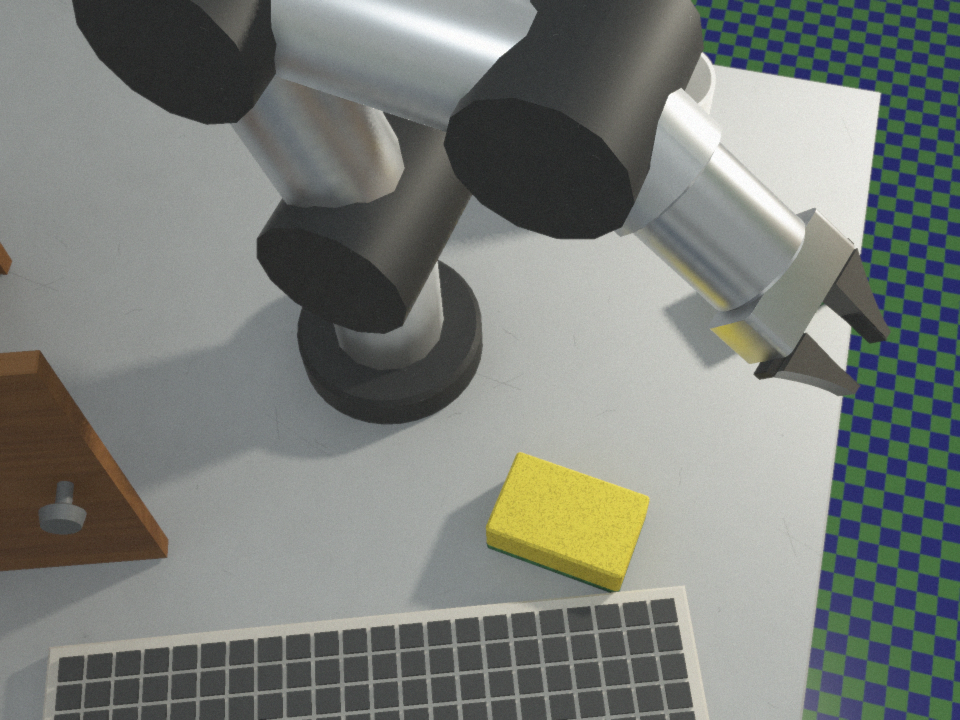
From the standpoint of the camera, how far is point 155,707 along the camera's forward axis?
790mm

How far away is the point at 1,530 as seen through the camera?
79.4 centimetres

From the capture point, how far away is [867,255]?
2107mm

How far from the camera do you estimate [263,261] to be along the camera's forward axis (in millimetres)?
782

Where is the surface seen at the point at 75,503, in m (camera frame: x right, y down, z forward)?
(-0.257, 0.091, 0.766)

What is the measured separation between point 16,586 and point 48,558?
3.6 cm

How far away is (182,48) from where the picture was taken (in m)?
0.62

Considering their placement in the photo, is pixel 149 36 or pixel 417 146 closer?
pixel 149 36

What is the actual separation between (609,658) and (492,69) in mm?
401

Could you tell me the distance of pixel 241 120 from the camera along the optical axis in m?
0.69

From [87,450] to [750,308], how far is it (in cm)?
38.9

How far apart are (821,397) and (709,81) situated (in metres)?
0.26

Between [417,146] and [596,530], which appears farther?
[596,530]

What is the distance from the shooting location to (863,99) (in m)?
1.05

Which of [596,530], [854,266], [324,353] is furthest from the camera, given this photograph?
[324,353]

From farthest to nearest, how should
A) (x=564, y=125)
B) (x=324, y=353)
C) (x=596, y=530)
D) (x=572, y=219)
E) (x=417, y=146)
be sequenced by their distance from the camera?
(x=324, y=353) → (x=596, y=530) → (x=417, y=146) → (x=572, y=219) → (x=564, y=125)

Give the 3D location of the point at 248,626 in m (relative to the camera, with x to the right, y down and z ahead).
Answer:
(-0.160, 0.184, 0.833)

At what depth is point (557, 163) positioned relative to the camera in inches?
24.29

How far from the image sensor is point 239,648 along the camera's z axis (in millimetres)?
808

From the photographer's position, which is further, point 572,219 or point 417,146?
point 417,146

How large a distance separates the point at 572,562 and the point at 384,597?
0.14 metres

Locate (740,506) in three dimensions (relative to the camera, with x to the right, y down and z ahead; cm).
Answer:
(18.7, 10.5, 86.7)

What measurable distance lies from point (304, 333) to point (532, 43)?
36.7 cm
